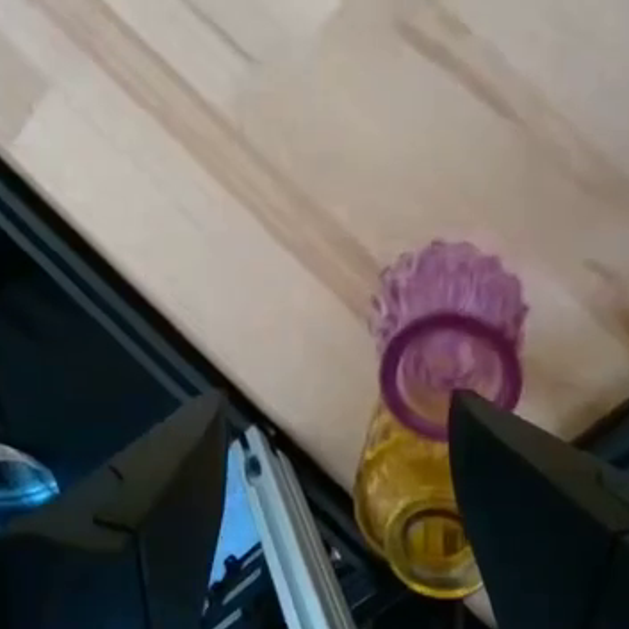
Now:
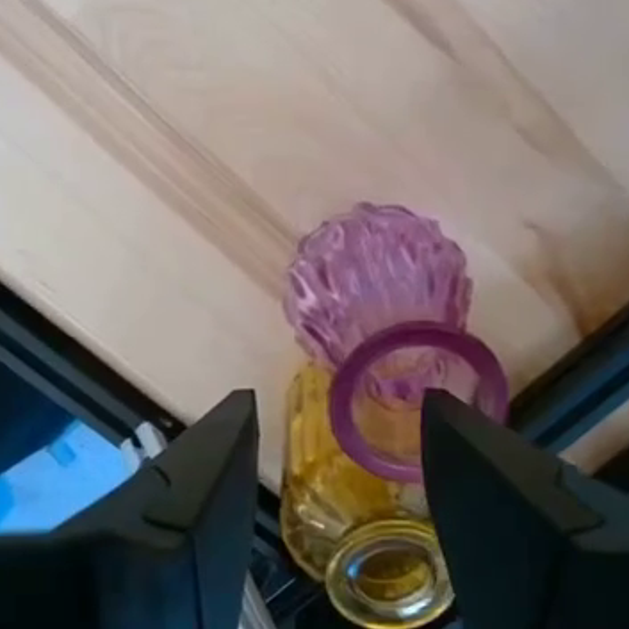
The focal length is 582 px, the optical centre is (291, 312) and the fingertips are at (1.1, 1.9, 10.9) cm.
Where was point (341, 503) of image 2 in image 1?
[401, 480]
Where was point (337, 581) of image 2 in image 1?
[398, 554]
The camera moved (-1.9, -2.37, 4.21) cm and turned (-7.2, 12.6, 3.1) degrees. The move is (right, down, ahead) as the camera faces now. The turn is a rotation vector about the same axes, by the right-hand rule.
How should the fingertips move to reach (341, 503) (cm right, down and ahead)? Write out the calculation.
In image 1: (401, 480)
Lens distortion: small
Without the rotation = (401, 480) rotated by (7.2, -12.6, -3.1) degrees = (277, 398)
Shift in y = 398 - 503 = -105 px
Pixels from centre = 398 - 312 = 86 px
Depth = (focal length * move down - pixels from centre * move ahead) / shift = (582 * (-2.37) - 86 * 4.21) / (-105) = (-1379.34 - 362.06) / (-105) = -1741.4 / (-105) = 16.6 cm
Right of the camera = (x - centre x) * depth / focal length = (341 - 291) * 16.6 / 582 = 1.4 cm
Down from the camera = (y - centre y) * depth / focal length = (503 - 312) * 16.6 / 582 = 5.4 cm
From the fingertips = (right, down, depth) - fingertips = (1.4, 5.4, 16.6) - (1.1, 1.9, 10.9) = (0.3, 3.5, 5.7) cm
Would closing now pinch that exact spot? no
